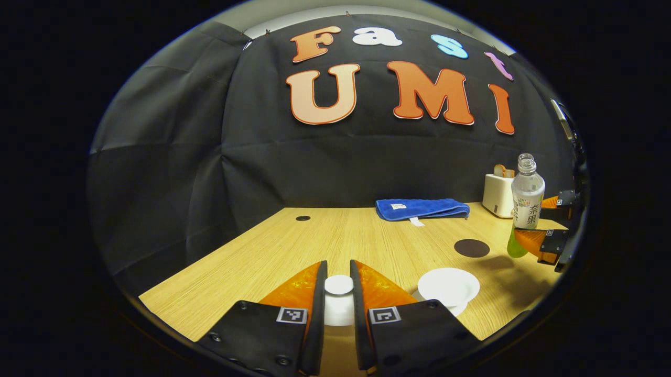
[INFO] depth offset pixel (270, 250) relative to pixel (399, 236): -6 centimeters
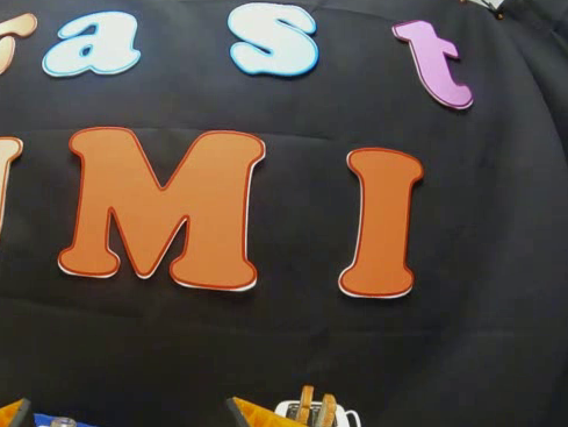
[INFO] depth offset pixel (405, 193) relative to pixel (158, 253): 9 centimeters
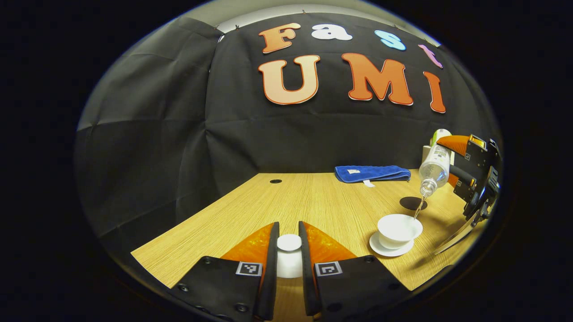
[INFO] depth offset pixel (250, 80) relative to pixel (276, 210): 23 centimeters
